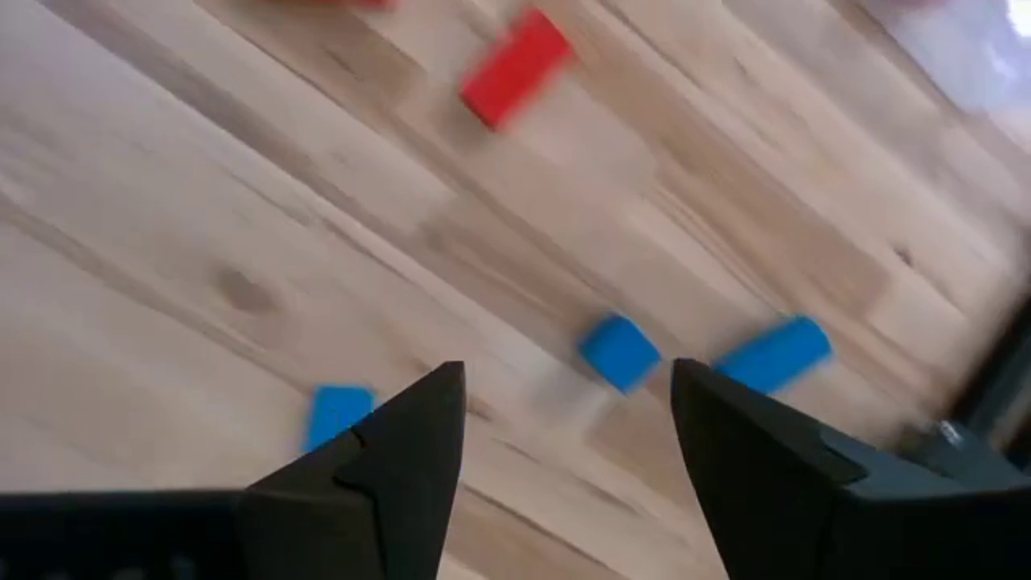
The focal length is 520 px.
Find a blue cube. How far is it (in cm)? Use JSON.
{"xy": [617, 348], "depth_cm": 29.1}
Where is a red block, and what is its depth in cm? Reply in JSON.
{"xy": [517, 70], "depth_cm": 27.1}
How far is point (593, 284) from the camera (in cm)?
30.1
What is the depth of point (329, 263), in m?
0.280
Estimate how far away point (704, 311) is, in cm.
31.2
